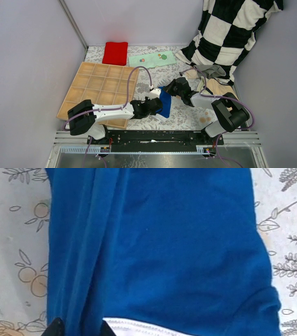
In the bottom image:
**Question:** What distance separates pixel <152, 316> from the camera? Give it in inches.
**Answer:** 8.0 in

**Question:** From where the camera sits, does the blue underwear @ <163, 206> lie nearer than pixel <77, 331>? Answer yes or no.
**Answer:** no

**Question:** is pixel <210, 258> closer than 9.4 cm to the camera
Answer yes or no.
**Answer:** no

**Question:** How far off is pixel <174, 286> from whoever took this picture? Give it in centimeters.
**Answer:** 20.4 cm

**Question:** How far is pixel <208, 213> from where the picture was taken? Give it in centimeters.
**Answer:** 20.5 cm

